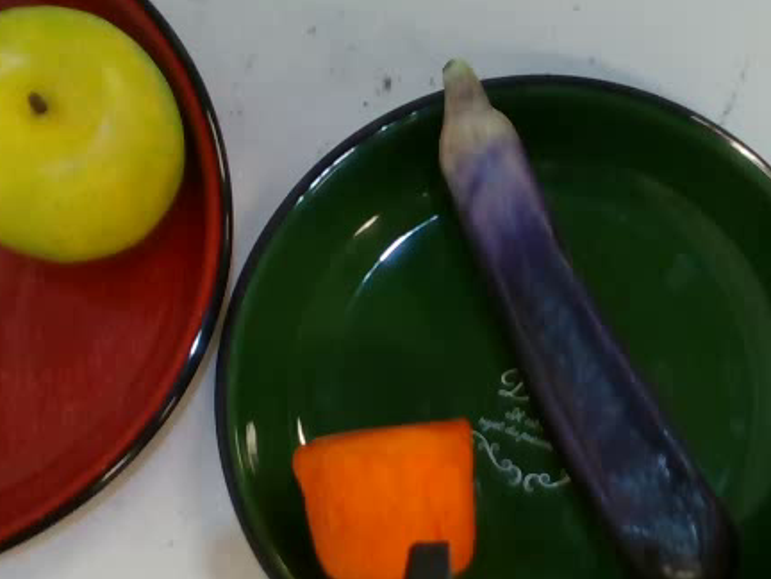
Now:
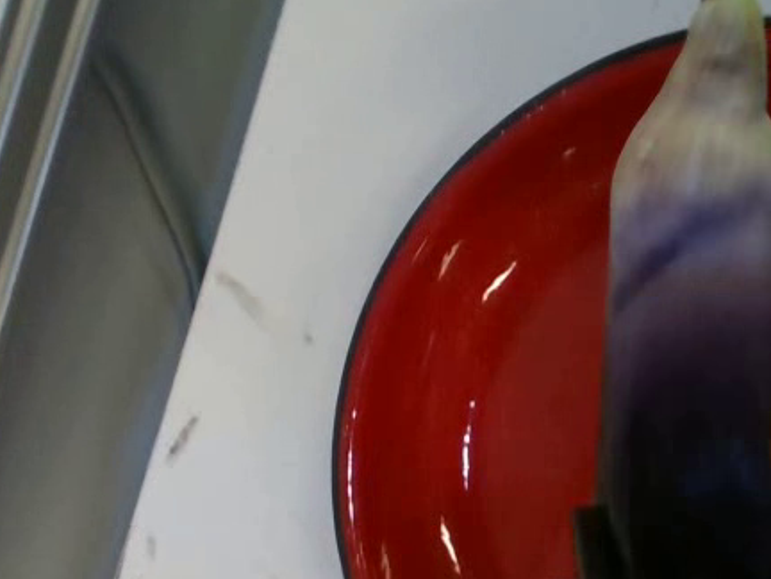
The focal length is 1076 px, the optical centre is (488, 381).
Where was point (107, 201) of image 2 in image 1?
out of view
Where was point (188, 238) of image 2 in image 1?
out of view
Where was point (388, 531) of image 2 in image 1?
out of view
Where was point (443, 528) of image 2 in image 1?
out of view
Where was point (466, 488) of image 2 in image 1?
out of view
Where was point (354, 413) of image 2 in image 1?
out of view
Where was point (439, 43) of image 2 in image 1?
out of view
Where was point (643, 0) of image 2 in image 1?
out of view
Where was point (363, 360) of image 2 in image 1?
out of view
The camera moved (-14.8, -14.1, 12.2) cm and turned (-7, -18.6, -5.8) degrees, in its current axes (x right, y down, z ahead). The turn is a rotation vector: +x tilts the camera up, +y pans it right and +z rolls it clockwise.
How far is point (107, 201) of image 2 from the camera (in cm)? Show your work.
Match in image 1: out of view, so can't triangulate
Estimated depth ≈ 58.6 cm
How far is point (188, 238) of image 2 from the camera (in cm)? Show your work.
Match in image 1: out of view, so can't triangulate
Estimated depth ≈ 67.3 cm
